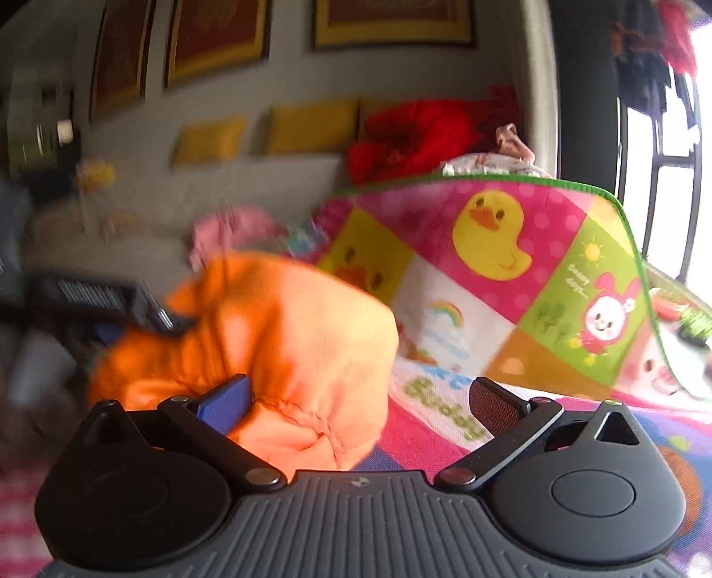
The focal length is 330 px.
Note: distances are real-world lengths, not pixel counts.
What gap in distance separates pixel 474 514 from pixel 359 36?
4.939ft

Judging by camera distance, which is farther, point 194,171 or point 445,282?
point 194,171

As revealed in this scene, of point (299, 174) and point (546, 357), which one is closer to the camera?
point (546, 357)

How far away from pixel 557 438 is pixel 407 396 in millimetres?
172

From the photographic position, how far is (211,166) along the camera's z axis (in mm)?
1258

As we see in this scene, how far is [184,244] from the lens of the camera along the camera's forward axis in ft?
3.15

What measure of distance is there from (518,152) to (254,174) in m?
0.95

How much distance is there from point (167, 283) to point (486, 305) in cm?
70.9

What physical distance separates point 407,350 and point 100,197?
2.00 metres

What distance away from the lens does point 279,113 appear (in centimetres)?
120.0

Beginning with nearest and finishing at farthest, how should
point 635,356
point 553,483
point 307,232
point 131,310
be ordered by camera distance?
point 553,483, point 131,310, point 635,356, point 307,232

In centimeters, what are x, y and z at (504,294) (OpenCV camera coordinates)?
(20.3, -1.0, 43.6)

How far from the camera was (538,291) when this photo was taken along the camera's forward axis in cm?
41.9

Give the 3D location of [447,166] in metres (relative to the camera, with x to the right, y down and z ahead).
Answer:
(0.174, -0.267, 0.602)

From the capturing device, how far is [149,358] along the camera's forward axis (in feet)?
0.48

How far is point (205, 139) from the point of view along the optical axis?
4.289 ft

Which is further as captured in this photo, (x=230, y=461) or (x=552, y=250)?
(x=552, y=250)

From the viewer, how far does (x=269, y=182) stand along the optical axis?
117.0cm

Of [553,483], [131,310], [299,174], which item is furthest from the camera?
[299,174]

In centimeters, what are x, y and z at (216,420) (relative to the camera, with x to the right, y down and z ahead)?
(-4.6, 3.9, 9.6)

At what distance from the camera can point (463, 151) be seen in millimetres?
807

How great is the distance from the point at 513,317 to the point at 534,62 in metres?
0.70

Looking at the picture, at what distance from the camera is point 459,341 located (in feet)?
1.52
